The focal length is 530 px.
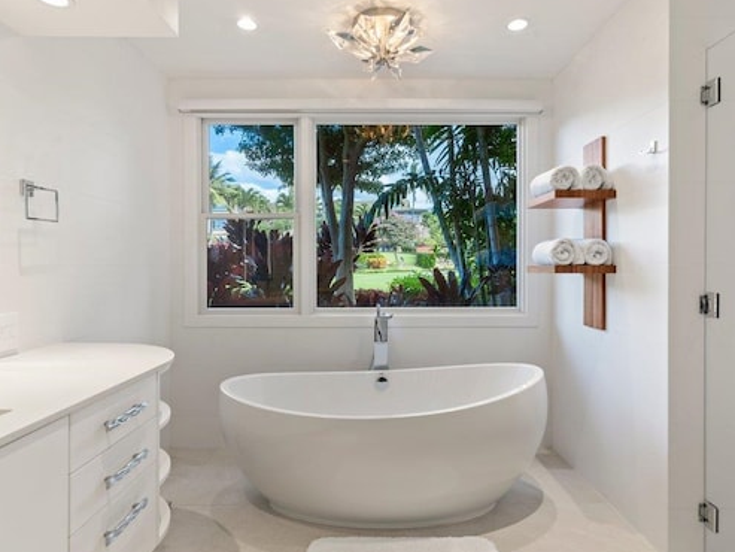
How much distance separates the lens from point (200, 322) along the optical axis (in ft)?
11.3

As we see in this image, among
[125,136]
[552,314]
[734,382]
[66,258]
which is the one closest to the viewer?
[734,382]

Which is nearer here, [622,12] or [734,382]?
[734,382]

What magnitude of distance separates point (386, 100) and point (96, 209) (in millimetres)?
1803

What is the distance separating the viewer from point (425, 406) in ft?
10.6

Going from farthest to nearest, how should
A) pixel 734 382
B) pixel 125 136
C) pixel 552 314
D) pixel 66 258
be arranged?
pixel 552 314, pixel 125 136, pixel 66 258, pixel 734 382

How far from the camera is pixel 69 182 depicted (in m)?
2.39

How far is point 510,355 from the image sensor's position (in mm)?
3451

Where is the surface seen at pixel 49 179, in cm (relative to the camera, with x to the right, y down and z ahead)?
(-131, -40, 224)

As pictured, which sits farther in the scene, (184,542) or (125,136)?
(125,136)

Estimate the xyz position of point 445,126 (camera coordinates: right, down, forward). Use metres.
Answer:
(0.53, -1.01, 3.59)

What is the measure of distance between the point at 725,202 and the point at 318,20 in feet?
6.50

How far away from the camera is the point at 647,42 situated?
223 cm

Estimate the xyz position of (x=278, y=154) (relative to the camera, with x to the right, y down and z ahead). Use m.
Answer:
(-0.59, -0.81, 3.56)

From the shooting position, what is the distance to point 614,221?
2.56m

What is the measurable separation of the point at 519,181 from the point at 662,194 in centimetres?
144

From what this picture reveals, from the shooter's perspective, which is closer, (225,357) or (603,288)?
(603,288)

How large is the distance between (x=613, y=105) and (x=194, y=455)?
308 centimetres

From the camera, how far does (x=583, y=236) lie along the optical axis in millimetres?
2898

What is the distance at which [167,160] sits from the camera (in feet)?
11.2

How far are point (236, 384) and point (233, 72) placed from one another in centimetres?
189

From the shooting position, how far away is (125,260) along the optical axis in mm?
2931

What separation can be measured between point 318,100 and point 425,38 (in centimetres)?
84
